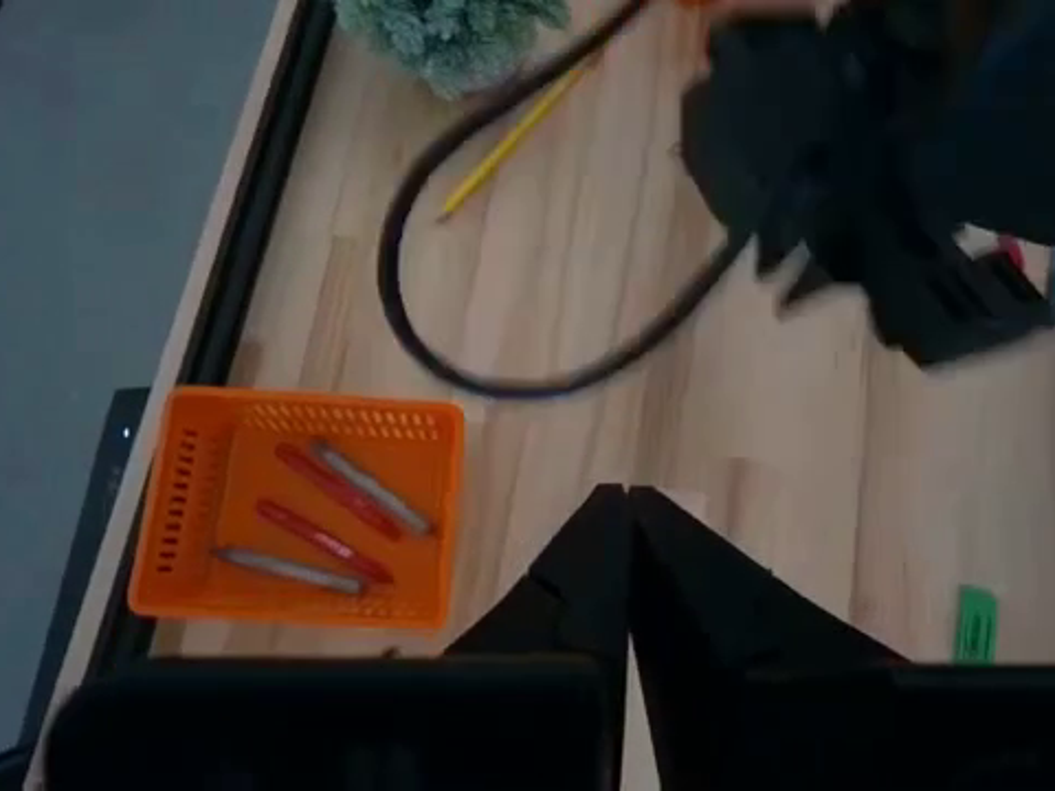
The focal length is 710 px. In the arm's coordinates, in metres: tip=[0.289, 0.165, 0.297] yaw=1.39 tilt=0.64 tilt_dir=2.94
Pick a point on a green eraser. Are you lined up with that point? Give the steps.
Green eraser: pixel (976, 622)
Spot straight below the gripper: (585, 590)
Offset right in the picture ≈ 0.233 m
Offset up in the picture ≈ -0.019 m
Picture right, in the arm's axes = (cos(yaw), sin(yaw)) = (cos(1.39), sin(1.39)) = (0.180, 0.984)
Picture up, in the arm's axes = (-sin(yaw), cos(yaw)) = (-0.984, 0.180)
Move = offset right · picture right + offset up · picture up = 0.233 · (0.180, 0.984) + (-0.019) · (-0.984, 0.180) = (0.061, 0.226) m
New position = tip + move = (0.289, 0.165) + (0.061, 0.226) = (0.350, 0.391) m
Length of the move = √(0.061² + 0.226²) = 0.234 m
Lined up (within 0.02 m)? 0.234 ≥ 0.02, so no
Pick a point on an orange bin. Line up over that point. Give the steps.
Orange bin: pixel (220, 471)
Spot straight below the gripper: (585, 590)
Offset right in the picture ≈ -0.205 m
Offset up in the picture ≈ 0.064 m
Picture right, in the arm's axes = (cos(yaw), sin(yaw)) = (cos(1.39), sin(1.39)) = (0.180, 0.984)
Picture up, in the arm's axes = (-sin(yaw), cos(yaw)) = (-0.984, 0.180)
Move = offset right · picture right + offset up · picture up = -0.205 · (0.180, 0.984) + 0.064 · (-0.984, 0.180) = (-0.100, -0.190) m
New position = tip + move = (0.289, 0.165) + (-0.100, -0.190) = (0.189, -0.025) m
Length of the move = √((-0.100)² + (-0.190)²) = 0.215 m
Lined up before moving (within 0.02 m)? 0.215 ≥ 0.02, so no
